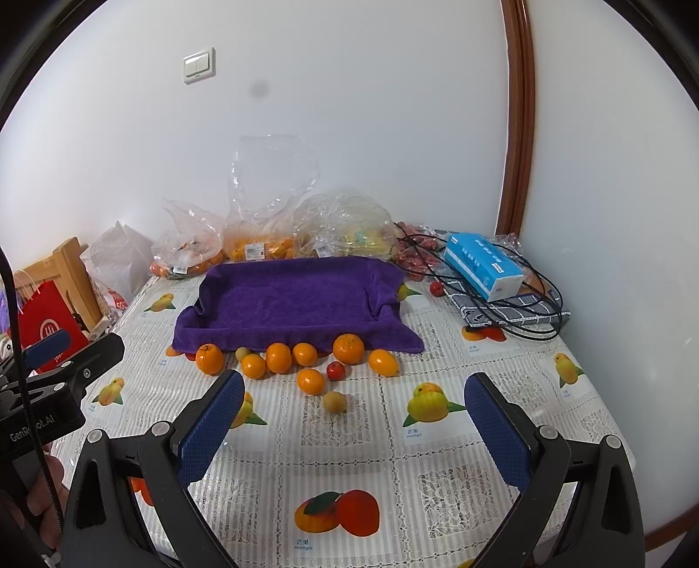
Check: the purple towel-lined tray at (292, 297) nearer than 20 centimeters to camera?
No.
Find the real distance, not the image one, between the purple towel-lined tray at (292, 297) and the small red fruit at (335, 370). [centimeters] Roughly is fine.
Approx. 20 centimeters.
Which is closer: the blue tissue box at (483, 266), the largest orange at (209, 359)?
The largest orange.
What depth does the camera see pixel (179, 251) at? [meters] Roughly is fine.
Approx. 0.53 meters.
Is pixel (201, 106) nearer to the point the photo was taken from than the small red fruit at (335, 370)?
No.
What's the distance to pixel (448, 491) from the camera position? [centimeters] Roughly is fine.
Approx. 20 centimeters.
